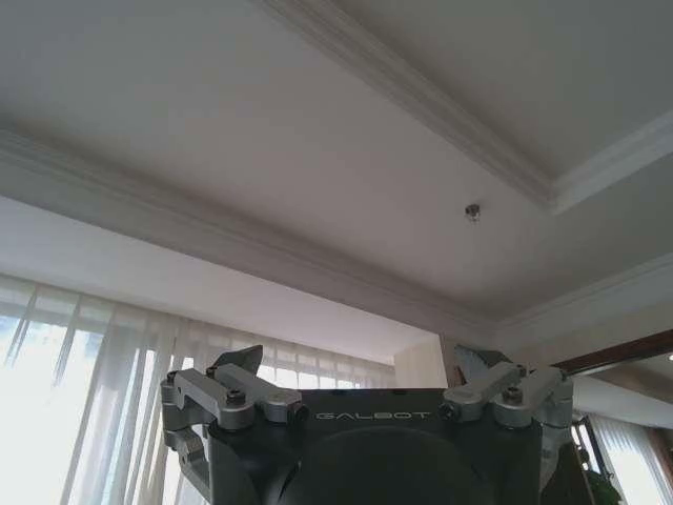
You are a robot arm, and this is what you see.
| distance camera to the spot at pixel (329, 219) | 195.6 cm |
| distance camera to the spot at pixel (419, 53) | 139.4 cm |
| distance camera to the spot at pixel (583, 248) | 225.4 cm |
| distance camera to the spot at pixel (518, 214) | 198.0 cm |
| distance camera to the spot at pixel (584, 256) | 231.5 cm |
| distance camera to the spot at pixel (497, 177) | 172.9 cm |
